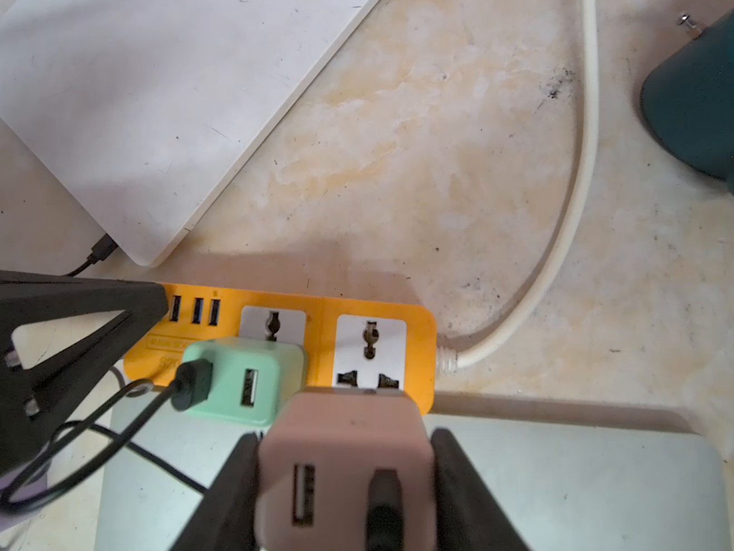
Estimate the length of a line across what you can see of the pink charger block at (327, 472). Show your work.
Physical size ~ 3.8 cm
Endpoints: (259, 469), (433, 479)
Size in pixels = sqrt((433 - 259)**2 + (479 - 469)**2) = 174 px
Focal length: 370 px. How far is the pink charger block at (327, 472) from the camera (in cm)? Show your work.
Distance = focal length * physical size / size in pixels = 370 * 3.8 / 174 = 8.1 cm
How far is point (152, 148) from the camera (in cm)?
23.4
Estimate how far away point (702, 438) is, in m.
0.17
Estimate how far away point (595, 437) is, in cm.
17.7
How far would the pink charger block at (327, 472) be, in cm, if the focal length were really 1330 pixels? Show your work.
Distance = focal length * physical size / size in pixels = 1330 * 3.8 / 174 = 29.0 cm
